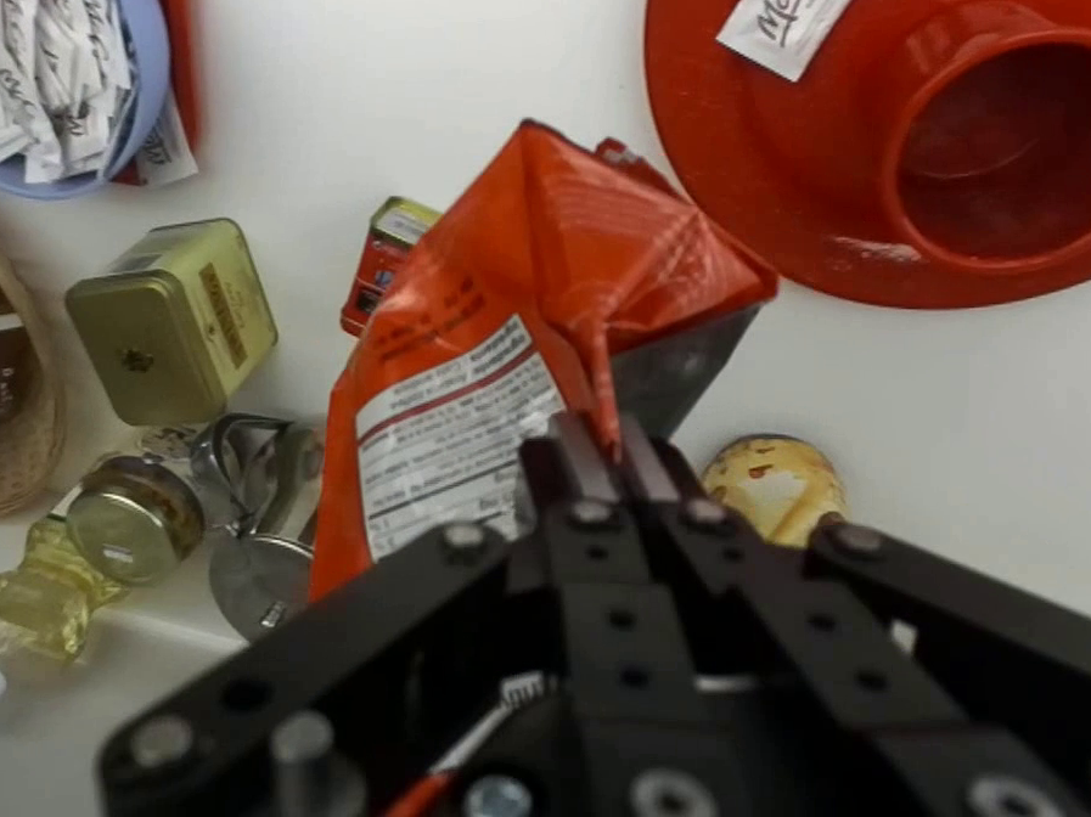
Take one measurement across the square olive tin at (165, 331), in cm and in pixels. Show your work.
Physical size ≈ 10.8 cm
Opposite edges: (94, 365), (261, 286)
Apparent size = √((261 - 94)² + (365 - 286)²) = 185 px
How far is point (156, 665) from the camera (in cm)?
57.1
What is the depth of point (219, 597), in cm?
51.5
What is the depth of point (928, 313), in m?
0.454
